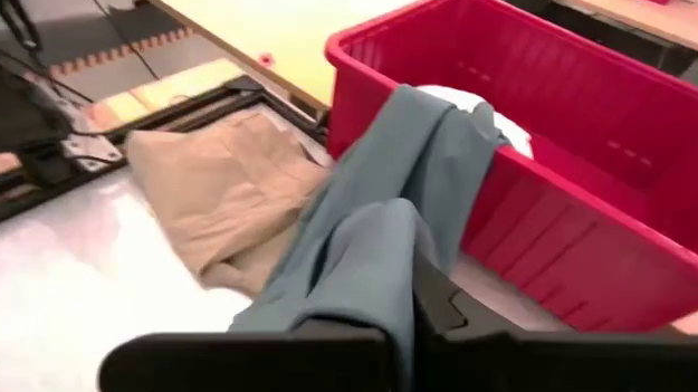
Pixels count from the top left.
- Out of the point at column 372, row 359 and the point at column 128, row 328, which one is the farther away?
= point at column 128, row 328
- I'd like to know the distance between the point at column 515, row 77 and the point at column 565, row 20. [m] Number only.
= 2.128
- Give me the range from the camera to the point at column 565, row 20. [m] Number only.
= 2.336
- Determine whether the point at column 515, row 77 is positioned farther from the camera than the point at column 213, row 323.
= Yes.
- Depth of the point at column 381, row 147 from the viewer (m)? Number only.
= 0.420
